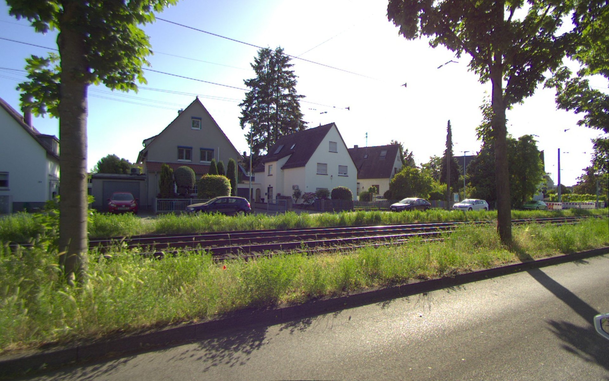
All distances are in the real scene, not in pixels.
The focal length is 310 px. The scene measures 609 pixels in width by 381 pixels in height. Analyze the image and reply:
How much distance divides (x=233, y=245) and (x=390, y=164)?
142 ft

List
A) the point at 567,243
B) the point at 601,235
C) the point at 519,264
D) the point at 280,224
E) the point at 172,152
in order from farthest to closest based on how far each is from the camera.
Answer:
the point at 172,152 → the point at 280,224 → the point at 601,235 → the point at 567,243 → the point at 519,264

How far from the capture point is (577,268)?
21.9ft

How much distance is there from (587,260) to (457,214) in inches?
546

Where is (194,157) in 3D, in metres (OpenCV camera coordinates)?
(-10.31, -3.13, 28.62)

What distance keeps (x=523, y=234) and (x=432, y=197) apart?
111 ft

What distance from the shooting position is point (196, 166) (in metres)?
27.8

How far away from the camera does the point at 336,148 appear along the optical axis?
37.8 metres

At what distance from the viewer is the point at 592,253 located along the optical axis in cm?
842

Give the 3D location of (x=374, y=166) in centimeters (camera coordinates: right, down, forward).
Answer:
(1100, -409, 5090)

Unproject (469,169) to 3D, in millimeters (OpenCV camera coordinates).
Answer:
(25495, -3495, 49016)

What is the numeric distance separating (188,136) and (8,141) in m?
12.2

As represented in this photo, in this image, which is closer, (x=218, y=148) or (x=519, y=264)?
(x=519, y=264)

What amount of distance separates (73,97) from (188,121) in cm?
2622

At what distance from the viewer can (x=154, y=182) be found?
83.8ft

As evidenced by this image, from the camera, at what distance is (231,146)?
30392 mm

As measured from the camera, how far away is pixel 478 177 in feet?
146

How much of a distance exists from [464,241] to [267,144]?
47.2m

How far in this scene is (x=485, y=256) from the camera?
661 cm

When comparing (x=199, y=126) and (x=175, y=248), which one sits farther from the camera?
(x=199, y=126)

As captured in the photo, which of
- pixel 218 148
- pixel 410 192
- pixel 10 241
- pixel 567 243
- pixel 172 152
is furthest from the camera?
pixel 410 192

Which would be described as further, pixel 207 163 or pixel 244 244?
pixel 207 163

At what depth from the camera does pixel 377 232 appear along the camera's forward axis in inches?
533
